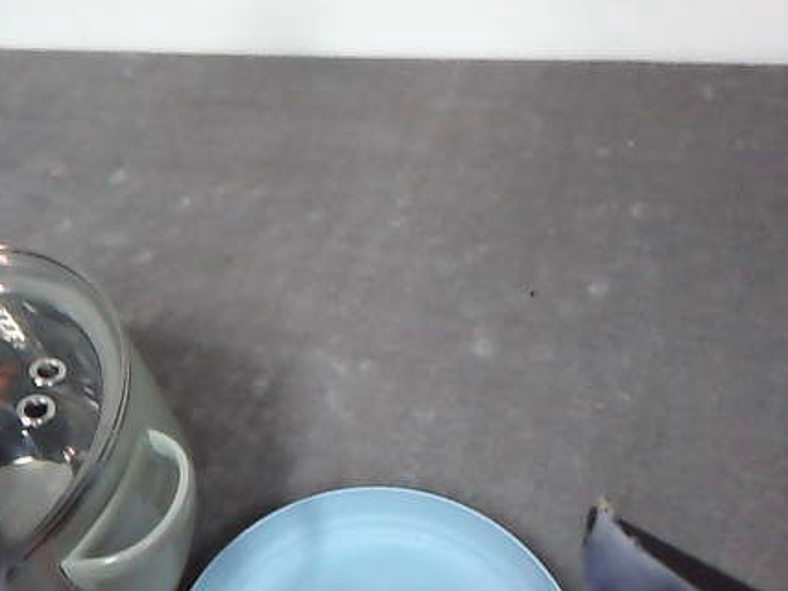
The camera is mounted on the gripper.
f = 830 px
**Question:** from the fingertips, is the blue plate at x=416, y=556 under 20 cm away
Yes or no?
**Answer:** no

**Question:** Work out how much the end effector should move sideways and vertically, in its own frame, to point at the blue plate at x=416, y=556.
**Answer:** right: 6.3 cm and down: 17.9 cm

